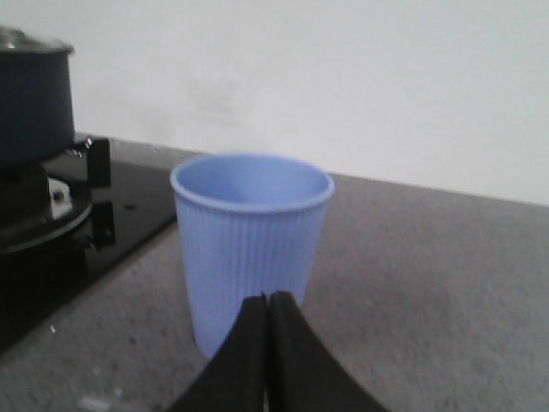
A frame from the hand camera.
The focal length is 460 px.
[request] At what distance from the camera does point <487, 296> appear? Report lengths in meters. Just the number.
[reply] 0.347
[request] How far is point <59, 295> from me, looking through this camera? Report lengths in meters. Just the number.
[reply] 0.302
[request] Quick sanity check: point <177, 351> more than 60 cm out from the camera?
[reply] No.
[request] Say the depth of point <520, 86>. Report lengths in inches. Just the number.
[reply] 18.7
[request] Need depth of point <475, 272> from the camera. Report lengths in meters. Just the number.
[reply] 0.378
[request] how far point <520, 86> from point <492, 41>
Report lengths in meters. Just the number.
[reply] 0.054
